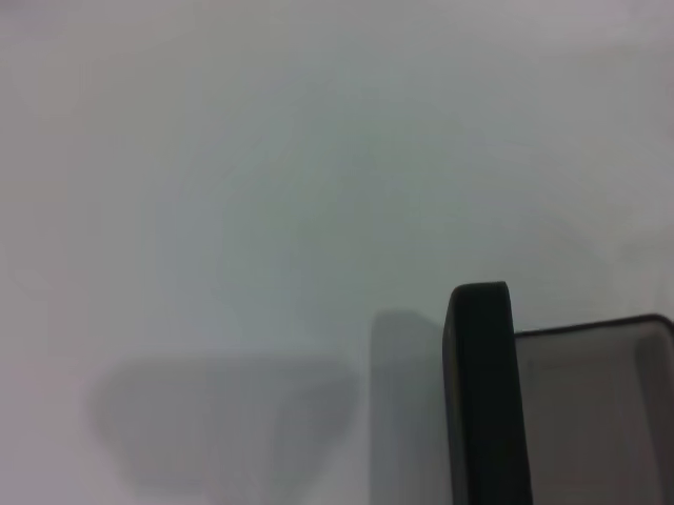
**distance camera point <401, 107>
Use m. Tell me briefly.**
In this image, the depth of point <401, 107> is roughly 0.29 m.

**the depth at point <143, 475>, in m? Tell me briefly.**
The z-distance from the camera to point <143, 475> is 0.26 m.

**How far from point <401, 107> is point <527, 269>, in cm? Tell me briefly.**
As the crow flies, point <527, 269> to point <401, 107> is 9 cm.

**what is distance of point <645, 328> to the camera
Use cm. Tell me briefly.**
Along the camera's viewing axis, point <645, 328> is 26 cm out.

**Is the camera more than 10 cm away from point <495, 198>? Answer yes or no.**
yes

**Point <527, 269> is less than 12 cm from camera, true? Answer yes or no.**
no

